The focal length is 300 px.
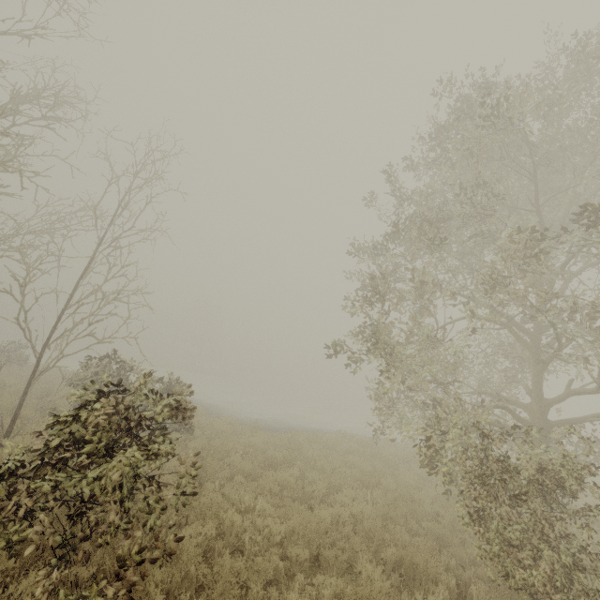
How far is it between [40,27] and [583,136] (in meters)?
14.4

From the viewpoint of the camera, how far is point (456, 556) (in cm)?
615

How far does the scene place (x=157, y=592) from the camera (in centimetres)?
400

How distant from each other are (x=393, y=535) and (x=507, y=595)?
6.29ft

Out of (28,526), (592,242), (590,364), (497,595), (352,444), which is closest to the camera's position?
(28,526)

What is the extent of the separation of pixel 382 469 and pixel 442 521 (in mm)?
4361

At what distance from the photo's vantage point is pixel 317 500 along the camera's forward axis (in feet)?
25.8

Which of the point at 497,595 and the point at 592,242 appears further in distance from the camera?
the point at 592,242

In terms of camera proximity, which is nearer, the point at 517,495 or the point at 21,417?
the point at 517,495

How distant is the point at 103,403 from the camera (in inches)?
175

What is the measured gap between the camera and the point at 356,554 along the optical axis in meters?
5.69

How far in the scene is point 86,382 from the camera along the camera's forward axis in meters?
10.3

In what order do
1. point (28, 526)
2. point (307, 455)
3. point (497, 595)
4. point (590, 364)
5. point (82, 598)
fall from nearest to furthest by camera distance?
point (82, 598)
point (28, 526)
point (497, 595)
point (590, 364)
point (307, 455)

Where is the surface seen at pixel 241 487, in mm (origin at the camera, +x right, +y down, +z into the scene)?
(-1558, 4973, 7977)

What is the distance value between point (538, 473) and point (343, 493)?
464 cm

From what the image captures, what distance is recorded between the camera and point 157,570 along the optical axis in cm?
413

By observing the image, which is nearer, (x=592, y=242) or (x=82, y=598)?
(x=82, y=598)

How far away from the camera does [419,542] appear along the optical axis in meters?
6.36

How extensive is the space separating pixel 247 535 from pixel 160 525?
96.6 inches

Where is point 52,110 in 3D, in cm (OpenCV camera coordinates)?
(-763, -584, 923)

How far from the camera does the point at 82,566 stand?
4.06 metres

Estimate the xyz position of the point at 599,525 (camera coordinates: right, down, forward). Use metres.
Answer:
(8.98, 6.76, 8.99)
